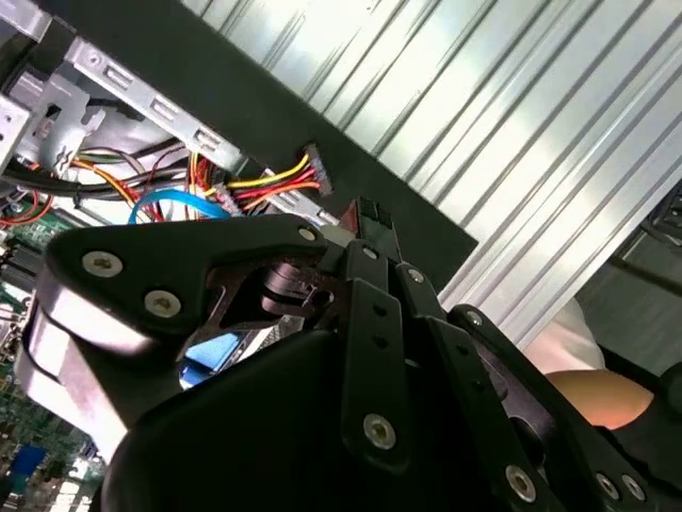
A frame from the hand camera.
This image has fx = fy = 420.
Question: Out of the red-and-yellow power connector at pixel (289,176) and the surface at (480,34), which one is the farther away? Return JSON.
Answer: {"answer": "surface at (480,34)"}

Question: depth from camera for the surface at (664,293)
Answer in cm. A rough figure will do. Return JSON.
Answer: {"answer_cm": 149}

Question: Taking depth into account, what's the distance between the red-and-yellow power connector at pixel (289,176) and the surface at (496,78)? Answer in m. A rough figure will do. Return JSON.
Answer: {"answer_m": 0.28}

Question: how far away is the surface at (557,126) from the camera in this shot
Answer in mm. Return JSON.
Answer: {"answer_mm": 414}

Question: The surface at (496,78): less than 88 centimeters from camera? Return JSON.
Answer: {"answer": true}

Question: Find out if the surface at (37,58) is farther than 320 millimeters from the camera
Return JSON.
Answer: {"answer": false}

